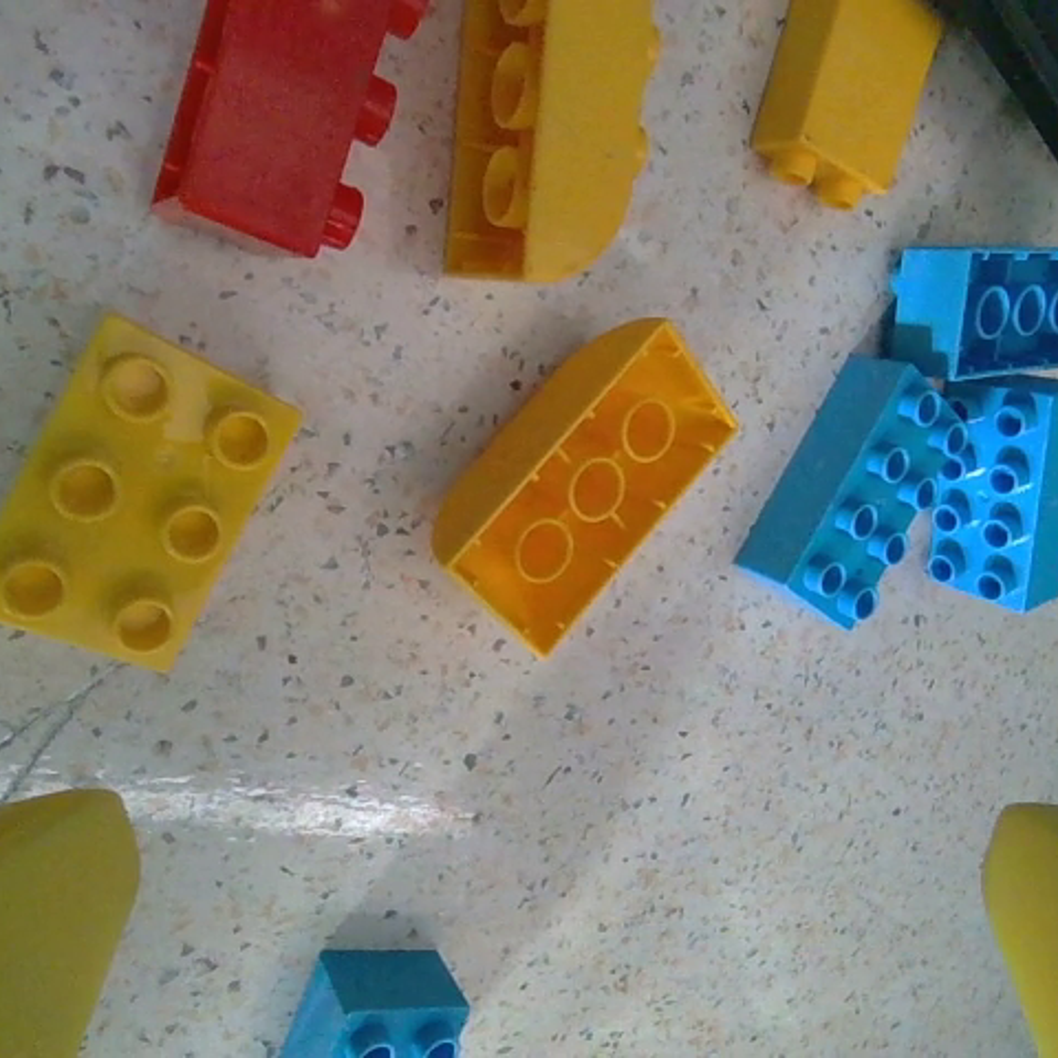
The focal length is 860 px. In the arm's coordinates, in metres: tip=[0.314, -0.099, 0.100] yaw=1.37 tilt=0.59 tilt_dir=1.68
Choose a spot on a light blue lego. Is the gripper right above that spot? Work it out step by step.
Light blue lego: pixel (876, 450)
Where the gripper would land: (309, 589)
Offset right in the picture ~ 0.134 m
Offset up in the picture ~ 0.016 m
Picture right, in the arm's axes = (cos(yaw), sin(yaw)) = (cos(1.37), sin(1.37)) = (0.199, 0.980)
Picture up, in the arm's axes = (-sin(yaw), cos(yaw)) = (-0.980, 0.199)
Move = offset right * picture right + offset up * picture up = 0.134 * (0.199, 0.980) + 0.016 * (-0.980, 0.199) = (0.011, 0.135) m
New position = tip + move = (0.314, -0.099) + (0.011, 0.135) = (0.325, 0.036) m
Length of the move = sqrt(0.011**2 + 0.135**2) = 0.135 m
Lined up (within 0.02 m)? 0.135 >= 0.02, so no
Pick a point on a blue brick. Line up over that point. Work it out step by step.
Blue brick: pixel (1001, 519)
Where the gripper would land: (309, 589)
Offset right in the picture ~ 0.187 m
Offset up in the picture ~ -0.009 m, after correcting for the viewing angle (in raw pixels, the point is above the landing spot)
Picture right, in the arm's axes = (cos(yaw), sin(yaw)) = (cos(1.37), sin(1.37)) = (0.199, 0.980)
Picture up, in the arm's axes = (-sin(yaw), cos(yaw)) = (-0.980, 0.199)
Move = offset right * picture right + offset up * picture up = 0.187 * (0.199, 0.980) + (-0.009) * (-0.980, 0.199) = (0.046, 0.181) m
New position = tip + move = (0.314, -0.099) + (0.046, 0.181) = (0.360, 0.082) m
Length of the move = sqrt(0.046**2 + 0.181**2) = 0.187 m
Lined up before moving (within 0.02 m)? 0.187 >= 0.02, so no
